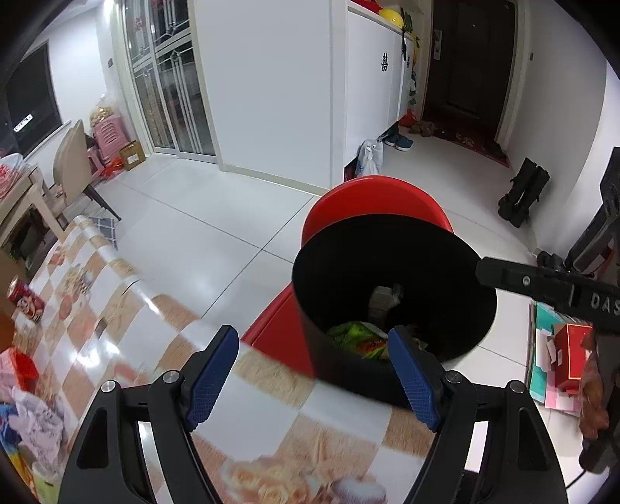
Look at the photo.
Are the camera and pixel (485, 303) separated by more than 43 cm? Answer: No.
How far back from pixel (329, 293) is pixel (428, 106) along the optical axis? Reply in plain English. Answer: Around 179.5 cm, I think.
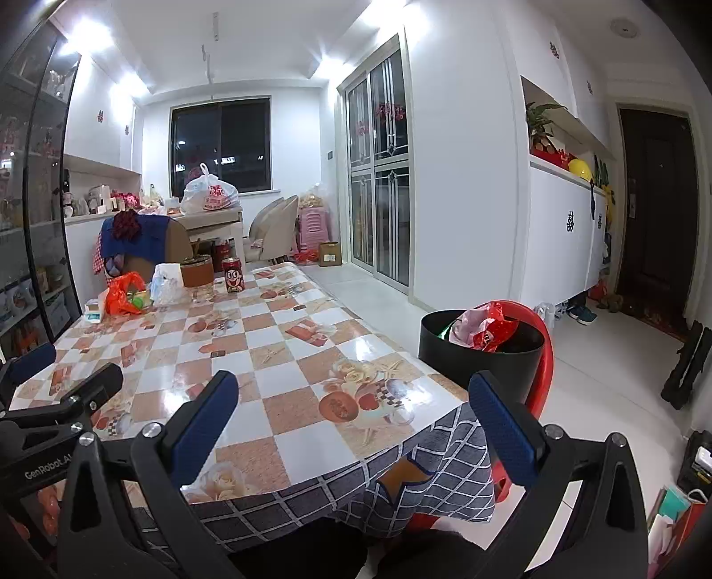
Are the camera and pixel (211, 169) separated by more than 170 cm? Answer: Yes.
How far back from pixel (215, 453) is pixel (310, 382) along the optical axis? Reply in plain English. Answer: Around 11.6 cm, I think.
